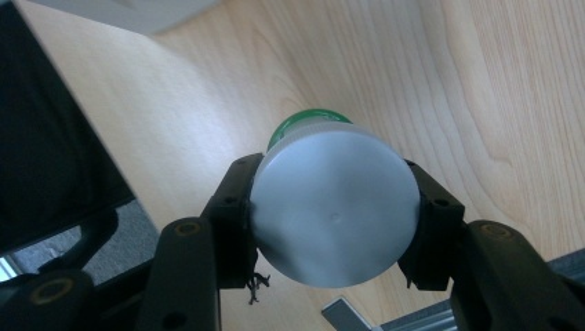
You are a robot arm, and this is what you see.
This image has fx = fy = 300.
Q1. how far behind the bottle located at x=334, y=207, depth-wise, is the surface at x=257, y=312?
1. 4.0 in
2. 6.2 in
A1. 2

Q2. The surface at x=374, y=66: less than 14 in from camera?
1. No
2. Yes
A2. 2

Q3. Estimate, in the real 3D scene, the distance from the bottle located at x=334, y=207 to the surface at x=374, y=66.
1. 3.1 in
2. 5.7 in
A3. 2

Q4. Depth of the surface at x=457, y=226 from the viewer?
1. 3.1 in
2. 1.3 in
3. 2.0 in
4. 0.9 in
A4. 1

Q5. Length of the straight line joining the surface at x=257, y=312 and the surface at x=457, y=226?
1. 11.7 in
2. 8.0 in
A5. 2

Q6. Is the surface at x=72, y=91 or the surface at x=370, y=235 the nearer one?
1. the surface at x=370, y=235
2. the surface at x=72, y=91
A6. 1

